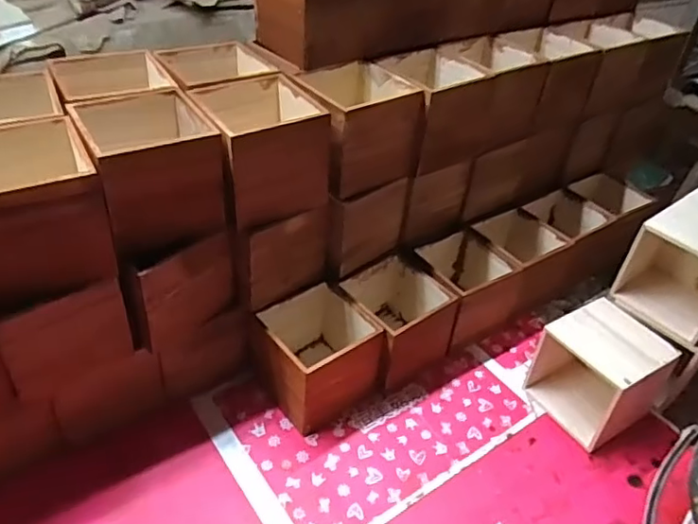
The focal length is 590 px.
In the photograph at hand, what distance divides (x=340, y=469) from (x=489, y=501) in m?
0.186

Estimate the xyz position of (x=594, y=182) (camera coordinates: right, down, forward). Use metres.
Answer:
(0.451, -0.147, 1.085)

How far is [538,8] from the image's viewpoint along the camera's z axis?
952 mm

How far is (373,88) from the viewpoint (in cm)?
80.1

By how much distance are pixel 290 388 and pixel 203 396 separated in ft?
0.467

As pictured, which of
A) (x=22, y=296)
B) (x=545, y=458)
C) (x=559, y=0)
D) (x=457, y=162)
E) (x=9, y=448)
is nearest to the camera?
(x=22, y=296)

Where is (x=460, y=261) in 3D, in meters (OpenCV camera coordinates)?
(0.182, -0.001, 0.969)

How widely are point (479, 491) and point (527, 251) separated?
0.425 m

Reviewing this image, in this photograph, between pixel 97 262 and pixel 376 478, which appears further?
pixel 376 478

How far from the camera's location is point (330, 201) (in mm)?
749

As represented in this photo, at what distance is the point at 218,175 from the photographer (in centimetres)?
64.2

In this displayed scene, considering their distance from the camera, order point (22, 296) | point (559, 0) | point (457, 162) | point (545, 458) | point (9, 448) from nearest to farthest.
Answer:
point (22, 296) < point (9, 448) < point (545, 458) < point (457, 162) < point (559, 0)

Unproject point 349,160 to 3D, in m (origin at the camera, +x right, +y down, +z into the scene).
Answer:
(0.001, -0.125, 0.724)

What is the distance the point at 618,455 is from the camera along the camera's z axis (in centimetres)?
77.9

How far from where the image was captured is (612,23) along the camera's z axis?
3.552 ft

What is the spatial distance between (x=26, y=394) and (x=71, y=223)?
0.207 m

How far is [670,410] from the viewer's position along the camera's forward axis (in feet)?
2.713

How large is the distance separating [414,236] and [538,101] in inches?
10.98

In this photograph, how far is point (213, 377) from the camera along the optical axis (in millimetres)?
809

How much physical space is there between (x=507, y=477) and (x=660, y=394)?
26.0cm

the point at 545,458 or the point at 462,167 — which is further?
the point at 462,167

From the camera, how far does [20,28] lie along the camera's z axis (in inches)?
58.58

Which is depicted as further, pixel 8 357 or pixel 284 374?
pixel 284 374
